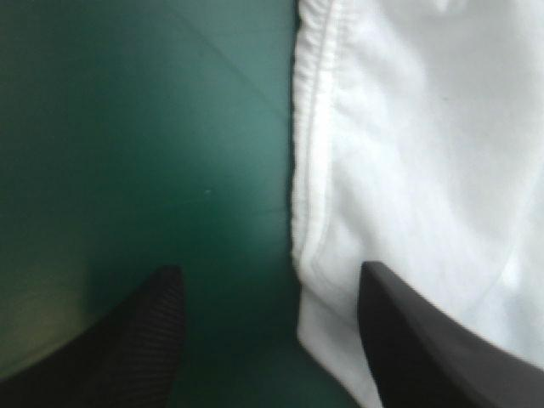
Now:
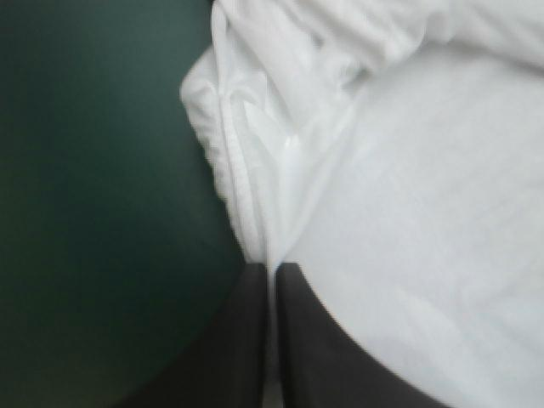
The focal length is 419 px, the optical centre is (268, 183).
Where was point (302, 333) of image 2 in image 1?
on the gripper
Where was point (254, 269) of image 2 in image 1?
on the gripper
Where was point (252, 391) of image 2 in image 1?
on the gripper
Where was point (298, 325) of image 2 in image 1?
on the gripper
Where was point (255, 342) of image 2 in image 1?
on the gripper
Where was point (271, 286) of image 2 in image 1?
on the gripper
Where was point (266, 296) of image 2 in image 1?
on the gripper
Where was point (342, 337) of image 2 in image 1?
on the gripper
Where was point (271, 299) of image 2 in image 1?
on the gripper
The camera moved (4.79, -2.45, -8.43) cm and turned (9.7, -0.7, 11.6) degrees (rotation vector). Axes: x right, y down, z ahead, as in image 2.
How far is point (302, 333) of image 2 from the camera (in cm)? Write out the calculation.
In image 1: it moves with the camera, so can't triangulate
Depth by eye ≈ 8.1 cm
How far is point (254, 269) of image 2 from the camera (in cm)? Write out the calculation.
In image 1: it moves with the camera, so can't triangulate
Depth by eye ≈ 11.1 cm
